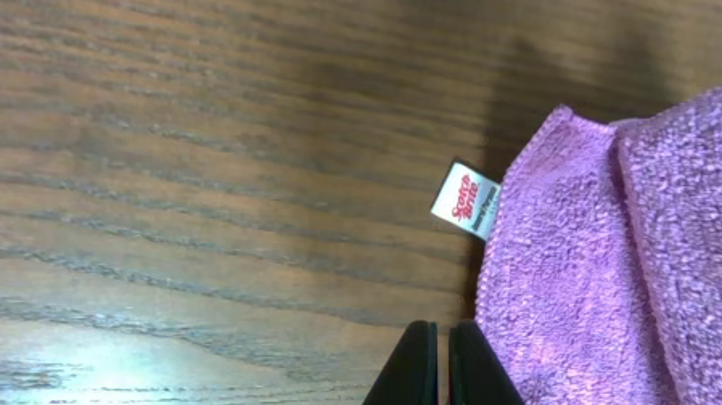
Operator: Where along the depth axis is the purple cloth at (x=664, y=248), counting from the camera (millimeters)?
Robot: about 148 mm
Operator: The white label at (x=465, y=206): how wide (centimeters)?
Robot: about 2.3 cm
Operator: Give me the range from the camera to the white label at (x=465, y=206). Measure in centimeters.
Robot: about 19.2 cm
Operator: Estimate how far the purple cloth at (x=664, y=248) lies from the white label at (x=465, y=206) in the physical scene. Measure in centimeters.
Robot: about 7.0 cm
